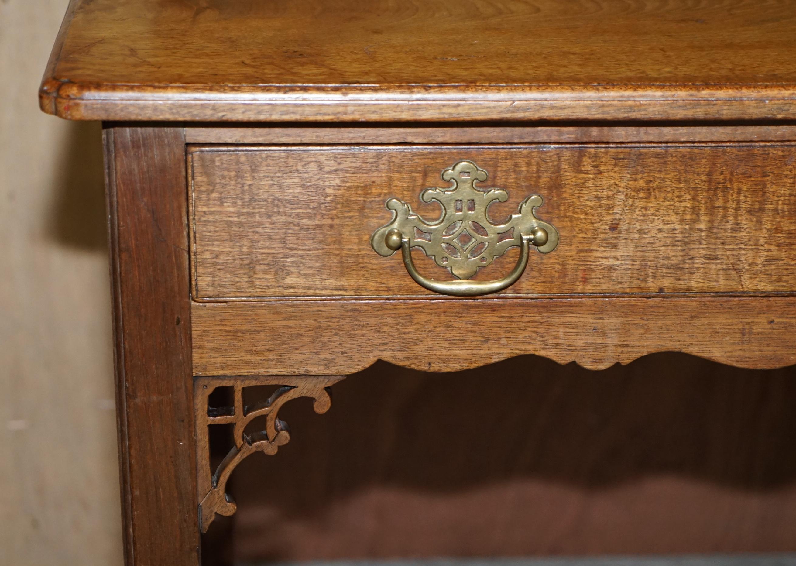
Question: how wide would u say the ornate brass hardware is
Give it in millimeters.
Answer: 111 mm

Question: What distance is the ornate brass hardware from the camera at in millimeters?
Answer: 793 mm

